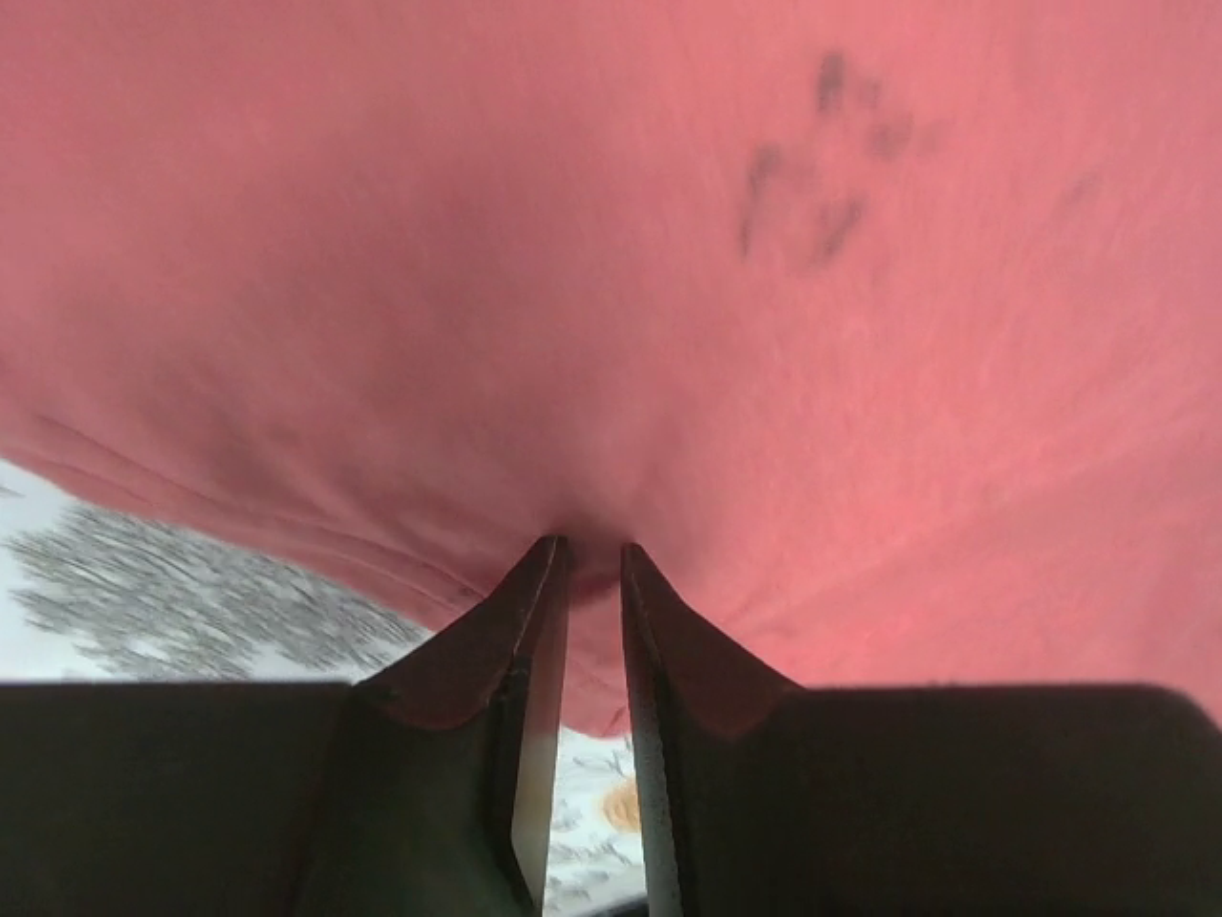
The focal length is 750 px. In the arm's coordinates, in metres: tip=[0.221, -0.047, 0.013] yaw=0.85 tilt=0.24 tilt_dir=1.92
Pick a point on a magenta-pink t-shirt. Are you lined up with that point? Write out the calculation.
Magenta-pink t-shirt: at (816, 300)
Spot straight below the gripper: (588, 552)
Error right in the picture: about 0.037 m
Error up in the picture: about 0.053 m
Picture right, in the arm's axes = (cos(yaw), sin(yaw)) = (cos(0.85), sin(0.85)) = (0.660, 0.751)
Picture up, in the arm's axes = (-sin(yaw), cos(yaw)) = (-0.751, 0.660)
Move = error right * picture right + error up * picture up = 0.037 * (0.660, 0.751) + 0.053 * (-0.751, 0.660) = (-0.015, 0.063) m
Goal = tip + move = (0.221, -0.047) + (-0.015, 0.063) = (0.206, 0.016) m
Length of the move = sqrt((-0.015)^2 + 0.063^2) = 0.065 m
Lined up (within 0.02 m)? 0.065 >= 0.02, so no
